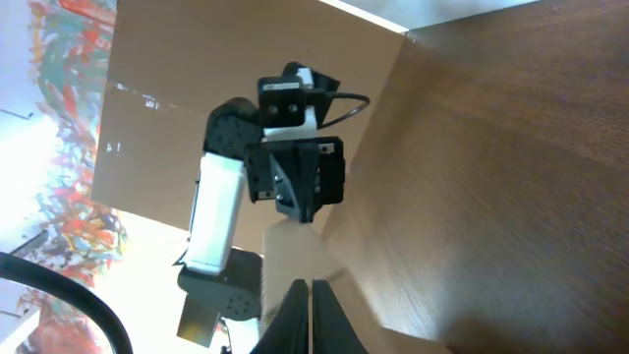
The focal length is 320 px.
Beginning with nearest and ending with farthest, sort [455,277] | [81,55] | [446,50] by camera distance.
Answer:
[455,277] → [446,50] → [81,55]

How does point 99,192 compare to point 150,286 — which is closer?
point 99,192

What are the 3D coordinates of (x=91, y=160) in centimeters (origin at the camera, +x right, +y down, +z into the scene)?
(-168.1, -11.5, 241.8)

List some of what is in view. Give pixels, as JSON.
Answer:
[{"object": "lid", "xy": [292, 245]}]

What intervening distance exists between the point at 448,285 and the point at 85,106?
2.697 m

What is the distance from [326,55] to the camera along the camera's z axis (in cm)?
86.6

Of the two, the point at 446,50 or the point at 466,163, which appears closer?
the point at 466,163

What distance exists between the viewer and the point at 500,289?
295mm

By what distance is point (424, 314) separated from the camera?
394 mm

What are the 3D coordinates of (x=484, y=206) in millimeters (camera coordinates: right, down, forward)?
(192, 35, 353)

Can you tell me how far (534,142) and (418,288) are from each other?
0.229 metres

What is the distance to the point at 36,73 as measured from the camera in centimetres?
219.9

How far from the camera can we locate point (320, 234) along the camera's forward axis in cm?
104.7

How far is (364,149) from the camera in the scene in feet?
2.936

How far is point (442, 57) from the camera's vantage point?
583 millimetres

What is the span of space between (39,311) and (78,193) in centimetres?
136.5

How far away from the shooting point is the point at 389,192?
2.036ft

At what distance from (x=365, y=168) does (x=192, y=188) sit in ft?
1.767
